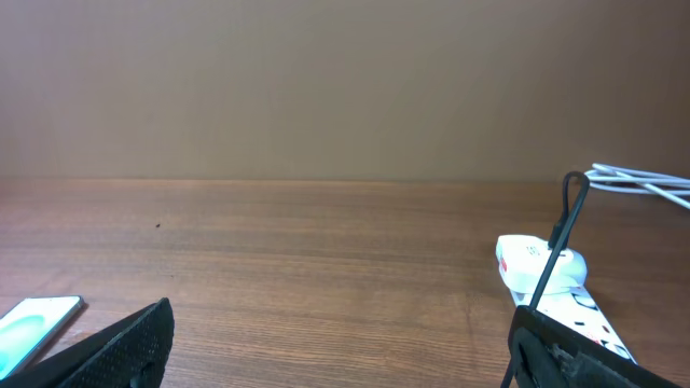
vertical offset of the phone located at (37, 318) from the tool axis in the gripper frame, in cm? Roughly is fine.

19 down

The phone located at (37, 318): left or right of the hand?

left

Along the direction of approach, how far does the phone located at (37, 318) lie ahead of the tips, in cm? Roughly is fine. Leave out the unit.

19

